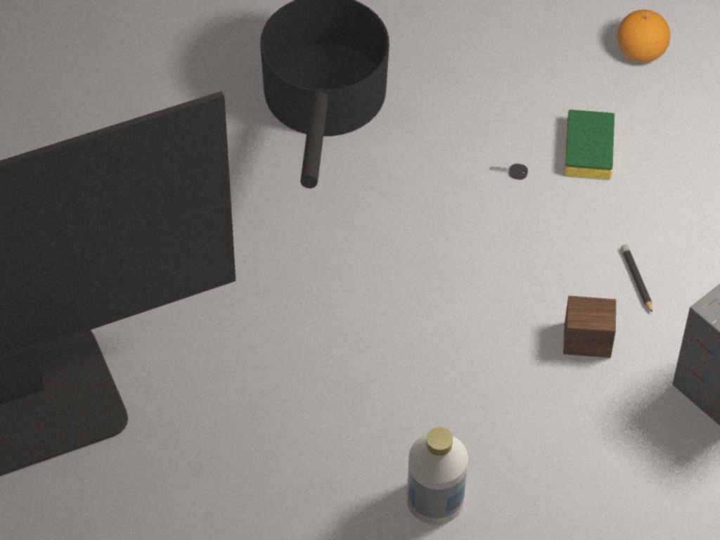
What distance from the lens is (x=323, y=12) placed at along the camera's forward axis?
2.988 meters

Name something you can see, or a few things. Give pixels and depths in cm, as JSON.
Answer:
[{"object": "pencil", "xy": [636, 276], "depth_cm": 280.2}, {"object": "key", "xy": [514, 171], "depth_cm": 290.9}]

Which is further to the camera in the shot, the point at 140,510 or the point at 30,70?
the point at 30,70

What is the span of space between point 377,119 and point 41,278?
634mm

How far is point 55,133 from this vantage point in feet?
9.654

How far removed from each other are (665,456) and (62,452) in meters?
0.720

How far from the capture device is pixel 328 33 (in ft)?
9.909

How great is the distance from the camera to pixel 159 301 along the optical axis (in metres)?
2.633

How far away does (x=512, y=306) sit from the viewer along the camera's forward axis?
278.5cm

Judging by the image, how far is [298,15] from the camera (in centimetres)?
298.0

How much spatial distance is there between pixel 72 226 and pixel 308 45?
26.79 inches

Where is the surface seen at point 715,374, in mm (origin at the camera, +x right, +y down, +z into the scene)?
(420, 123, 2624)

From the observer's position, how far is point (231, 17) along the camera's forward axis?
3067mm

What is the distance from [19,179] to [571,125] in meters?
0.861

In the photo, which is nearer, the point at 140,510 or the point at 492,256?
the point at 140,510

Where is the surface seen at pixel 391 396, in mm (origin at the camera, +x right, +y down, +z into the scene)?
(39, 155, 2705)

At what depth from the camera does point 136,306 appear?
103.21 inches

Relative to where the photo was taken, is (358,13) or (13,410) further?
(358,13)
